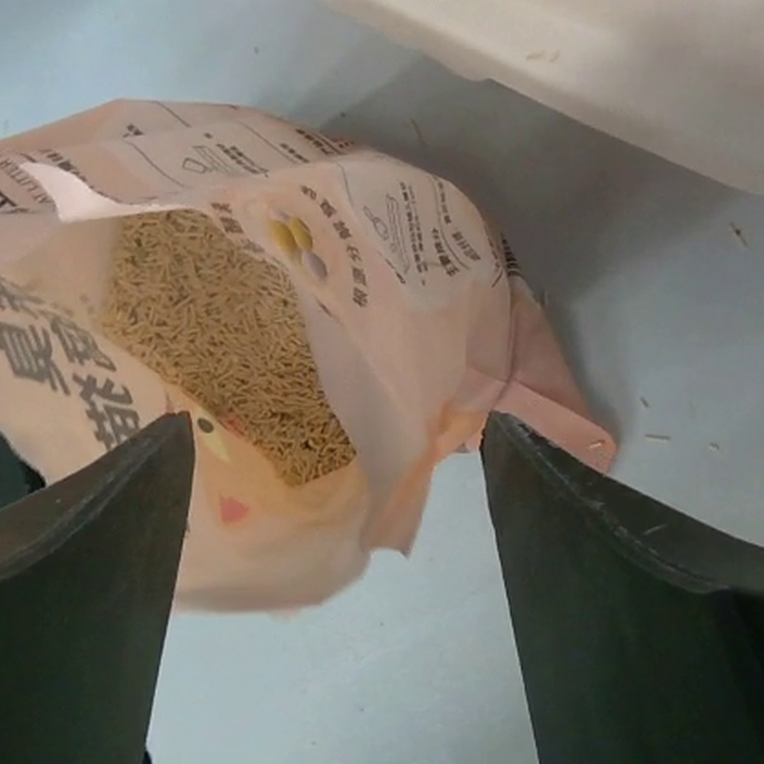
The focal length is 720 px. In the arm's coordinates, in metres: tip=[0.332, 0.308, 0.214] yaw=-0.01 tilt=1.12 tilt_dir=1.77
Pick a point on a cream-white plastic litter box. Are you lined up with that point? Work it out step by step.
Cream-white plastic litter box: pixel (739, 39)
Going straight down, the gripper lands at: (515, 455)
Error right in the image ≈ 0.090 m
Error up in the image ≈ 0.101 m
Image right, in the arm's axes = (cos(yaw), sin(yaw)) = (cos(-0.01), sin(-0.01)) = (1.000, -0.010)
Image up, in the arm's axes = (-sin(yaw), cos(yaw)) = (0.010, 1.000)
Move = error right * image right + error up * image up = 0.090 * (1.000, -0.010) + 0.101 * (0.010, 1.000) = (0.091, 0.100) m
Target = tip + move = (0.332, 0.308) + (0.091, 0.100) = (0.423, 0.408) m
Distance to move = sqrt(0.091^2 + 0.100^2) = 0.135 m
Lined up (within 0.02 m)? 0.135 >= 0.02, so no
